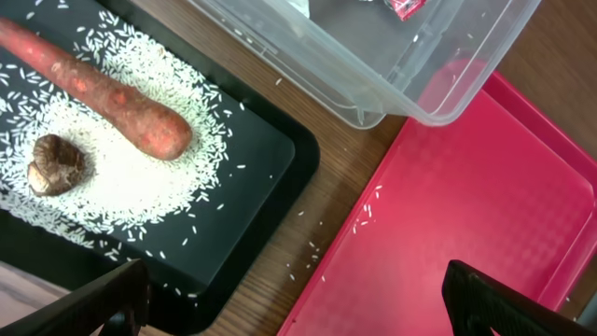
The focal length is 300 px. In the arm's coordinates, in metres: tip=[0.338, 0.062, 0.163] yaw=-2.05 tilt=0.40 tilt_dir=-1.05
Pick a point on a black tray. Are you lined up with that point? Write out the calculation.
Black tray: pixel (270, 172)
Going straight down, the gripper lands at: (253, 183)
Gap right in the image ≈ 0.016 m
Gap up in the image ≈ 0.009 m
Image right, in the arm's axes = (cos(yaw), sin(yaw)) = (cos(-2.05), sin(-2.05)) = (-0.461, -0.887)
Image up, in the arm's axes = (-sin(yaw), cos(yaw)) = (0.887, -0.461)
Move = gap right × image right + gap up × image up = 0.016 × (-0.461, -0.887) + 0.009 × (0.887, -0.461) = (0.001, -0.018) m
Goal = tip + move = (0.338, 0.062) + (0.001, -0.018) = (0.339, 0.044) m
Distance to move = √(0.001² + (-0.018)²) = 0.018 m
Lined up (within 0.02 m)? 0.018 < 0.02, so yes
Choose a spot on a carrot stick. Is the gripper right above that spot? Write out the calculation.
Carrot stick: pixel (103, 88)
Going straight down, the gripper lands at: (253, 183)
Gap right in the image ≈ -0.101 m
Gap up in the image ≈ 0.071 m
Image right, in the arm's axes = (cos(yaw), sin(yaw)) = (cos(-2.05), sin(-2.05)) = (-0.461, -0.887)
Image up, in the arm's axes = (-sin(yaw), cos(yaw)) = (0.887, -0.461)
Move = gap right × image right + gap up × image up = -0.101 × (-0.461, -0.887) + 0.071 × (0.887, -0.461) = (0.110, 0.057) m
Goal = tip + move = (0.338, 0.062) + (0.110, 0.057) = (0.448, 0.119) m
Distance to move = √(0.110² + 0.057²) = 0.124 m
Lined up (within 0.02 m)? 0.124 ≥ 0.02, so no
